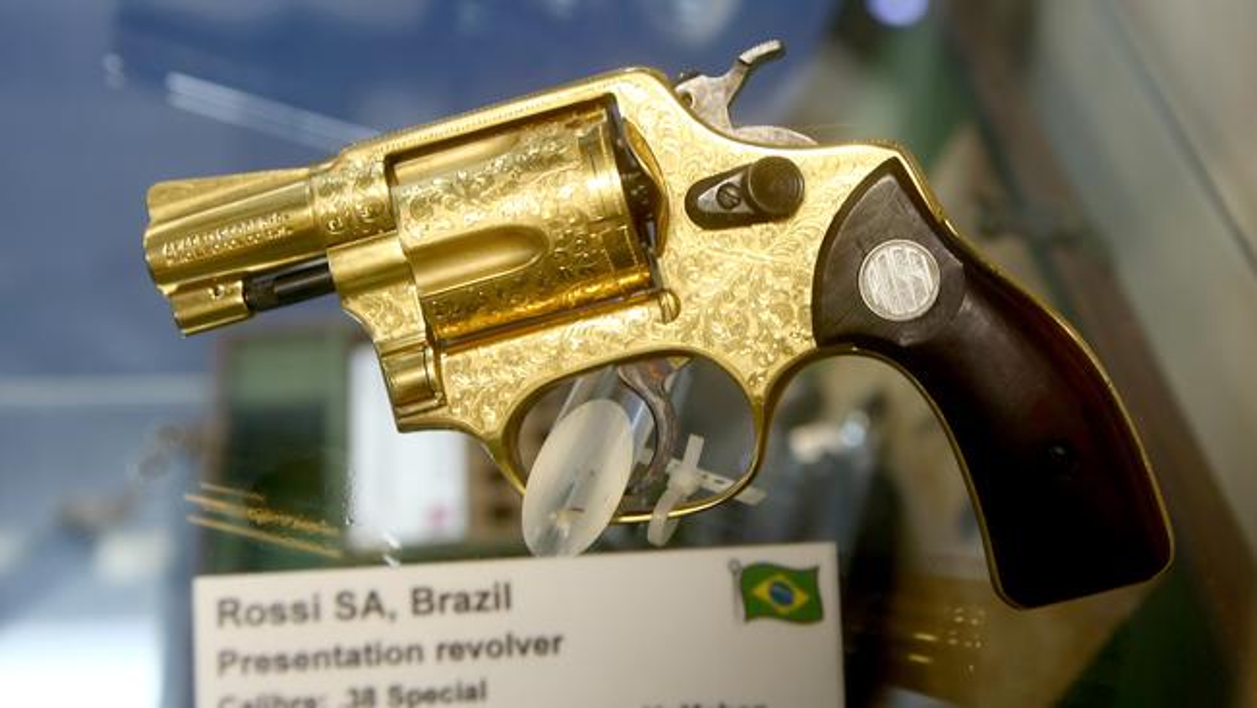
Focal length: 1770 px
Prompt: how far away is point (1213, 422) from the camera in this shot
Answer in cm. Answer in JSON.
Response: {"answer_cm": 33.6}

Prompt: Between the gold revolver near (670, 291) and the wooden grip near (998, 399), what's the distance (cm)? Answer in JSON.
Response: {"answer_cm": 5.8}

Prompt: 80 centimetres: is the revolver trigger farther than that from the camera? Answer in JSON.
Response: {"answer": false}

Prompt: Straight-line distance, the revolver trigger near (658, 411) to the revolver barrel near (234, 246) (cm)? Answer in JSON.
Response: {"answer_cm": 8.0}

